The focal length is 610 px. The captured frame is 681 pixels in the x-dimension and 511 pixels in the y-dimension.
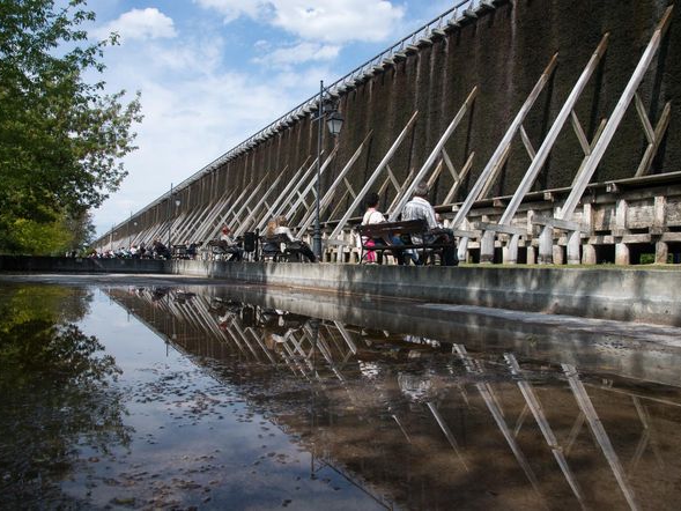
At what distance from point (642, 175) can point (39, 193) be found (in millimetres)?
24112

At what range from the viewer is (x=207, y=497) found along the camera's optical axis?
2016 millimetres

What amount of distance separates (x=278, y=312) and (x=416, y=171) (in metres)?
23.9

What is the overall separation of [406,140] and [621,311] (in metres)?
26.9

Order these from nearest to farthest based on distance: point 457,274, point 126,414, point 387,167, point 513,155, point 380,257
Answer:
1. point 126,414
2. point 457,274
3. point 380,257
4. point 513,155
5. point 387,167

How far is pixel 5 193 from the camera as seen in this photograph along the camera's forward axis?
24275mm

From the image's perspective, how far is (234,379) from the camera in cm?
390

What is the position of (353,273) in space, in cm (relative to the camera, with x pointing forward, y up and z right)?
(1286, -38, 27)

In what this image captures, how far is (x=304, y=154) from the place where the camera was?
155 feet

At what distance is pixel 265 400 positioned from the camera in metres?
3.35

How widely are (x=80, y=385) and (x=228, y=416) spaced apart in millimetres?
1200

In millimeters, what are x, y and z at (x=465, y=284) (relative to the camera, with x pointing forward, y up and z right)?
(9528, -463, 1963)

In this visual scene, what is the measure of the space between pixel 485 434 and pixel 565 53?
76.0ft

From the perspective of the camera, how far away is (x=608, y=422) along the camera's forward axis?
293 centimetres

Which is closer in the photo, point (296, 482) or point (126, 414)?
point (296, 482)

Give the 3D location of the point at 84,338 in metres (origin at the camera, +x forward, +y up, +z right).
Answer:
(5.70, -0.77, -2.38)

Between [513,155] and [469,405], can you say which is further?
[513,155]

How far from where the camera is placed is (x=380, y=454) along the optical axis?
8.04 ft

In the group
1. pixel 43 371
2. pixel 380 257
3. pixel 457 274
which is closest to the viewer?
pixel 43 371

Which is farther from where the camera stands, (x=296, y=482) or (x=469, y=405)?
(x=469, y=405)

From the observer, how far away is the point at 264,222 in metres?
46.0

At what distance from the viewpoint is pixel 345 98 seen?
135ft

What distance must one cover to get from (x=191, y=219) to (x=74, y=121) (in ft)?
154
